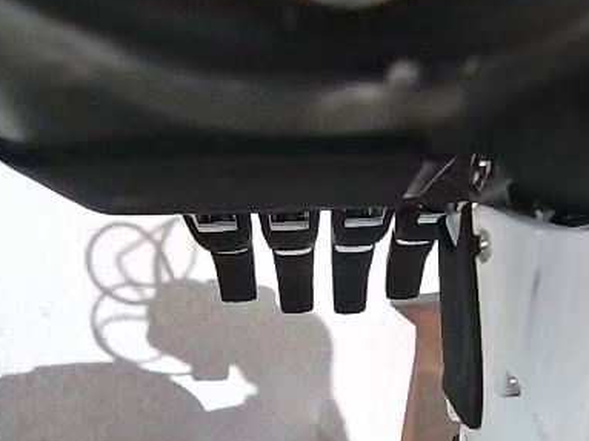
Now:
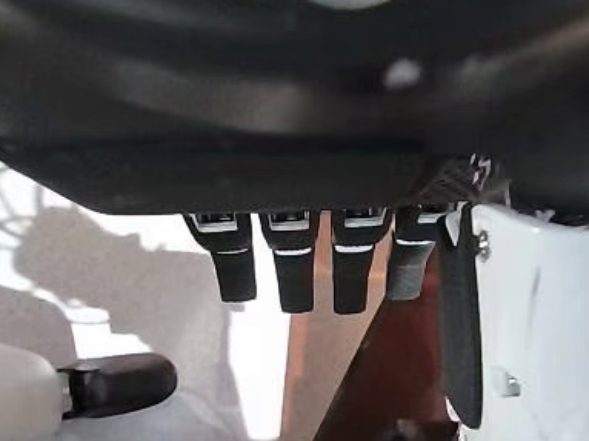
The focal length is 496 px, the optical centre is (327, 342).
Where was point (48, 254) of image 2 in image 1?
[178, 344]
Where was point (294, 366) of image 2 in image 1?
out of view
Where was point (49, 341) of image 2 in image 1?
[168, 430]
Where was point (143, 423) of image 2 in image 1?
out of view
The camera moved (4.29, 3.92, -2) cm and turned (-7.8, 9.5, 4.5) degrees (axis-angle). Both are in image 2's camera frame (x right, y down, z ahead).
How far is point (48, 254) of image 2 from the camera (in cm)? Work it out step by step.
Same point in image 1: (178, 344)
Lens distortion: small
Without the rotation = (178, 344) rotated by (7.8, -9.5, -4.5) degrees = (79, 290)
Disparity in y = 290 − 254 = 36 px
Pixels from centre = 290 − 342 = -52 px
Depth = (focal length × move down − pixels from centre × move ahead) / disparity = (496 × 3.92 − (-52) × (-2)) / 36 = (1944.32 − 104) / 36 = 1840.32 / 36 = 51.1 cm
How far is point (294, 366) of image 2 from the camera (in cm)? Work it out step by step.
Same point in image 1: out of view, so can't triangulate
Estimated depth ≈ 62.9 cm
